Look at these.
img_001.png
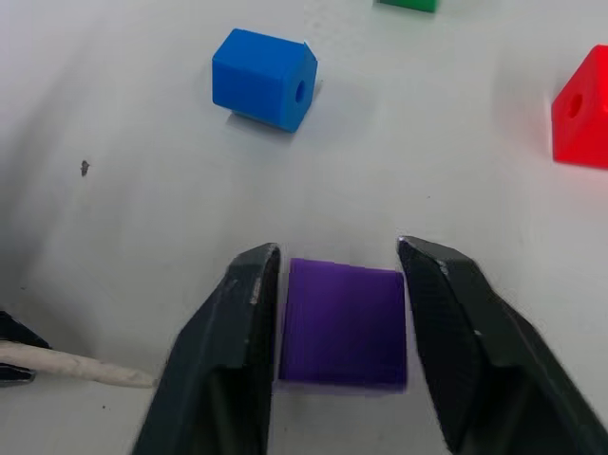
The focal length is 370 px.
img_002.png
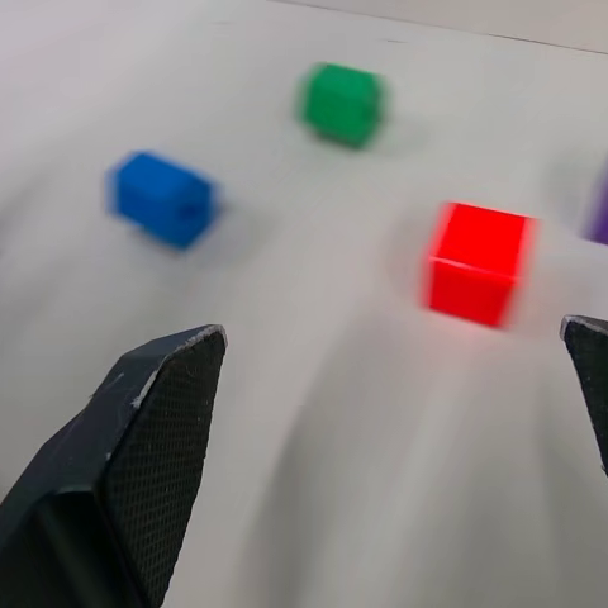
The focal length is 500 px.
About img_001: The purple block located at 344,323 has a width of 1.1in.
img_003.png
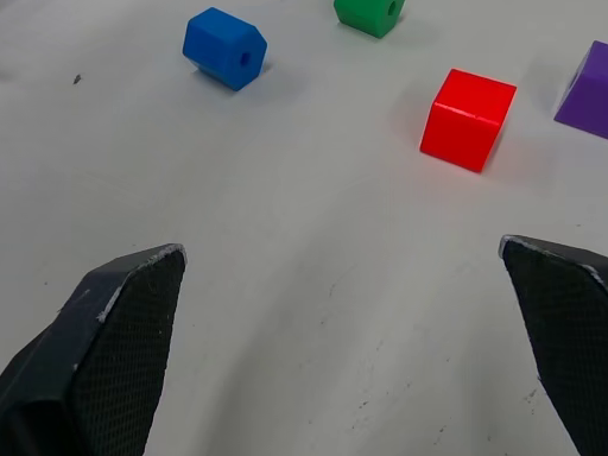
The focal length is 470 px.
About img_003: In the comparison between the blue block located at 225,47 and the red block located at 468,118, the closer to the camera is the red block.
